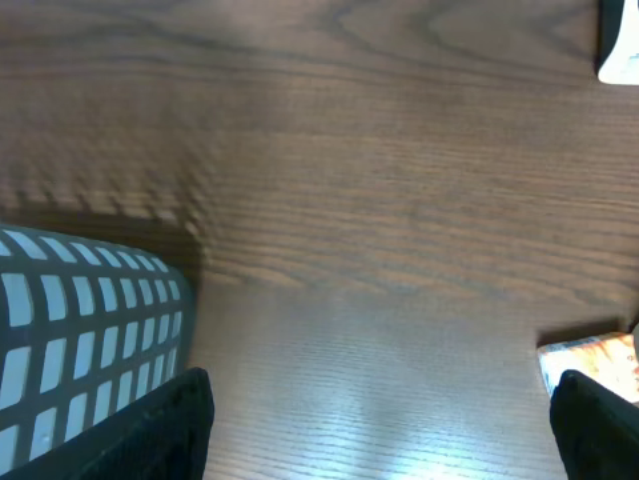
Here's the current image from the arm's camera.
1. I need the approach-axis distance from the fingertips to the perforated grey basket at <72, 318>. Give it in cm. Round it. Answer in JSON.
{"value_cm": 11}
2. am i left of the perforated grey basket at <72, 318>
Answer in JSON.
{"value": false}
